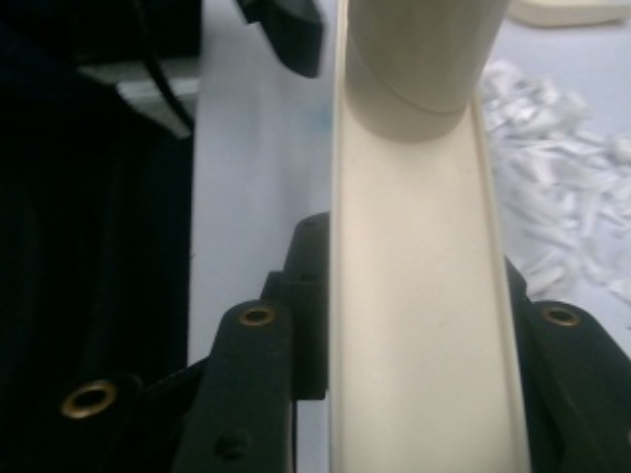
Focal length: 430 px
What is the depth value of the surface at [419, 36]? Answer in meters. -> 0.076m
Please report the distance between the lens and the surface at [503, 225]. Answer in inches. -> 8.8in
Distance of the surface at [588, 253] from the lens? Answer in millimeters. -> 211mm
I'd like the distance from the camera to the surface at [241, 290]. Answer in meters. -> 0.212m
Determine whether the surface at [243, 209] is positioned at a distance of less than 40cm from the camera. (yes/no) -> Yes
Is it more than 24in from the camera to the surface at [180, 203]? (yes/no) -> No
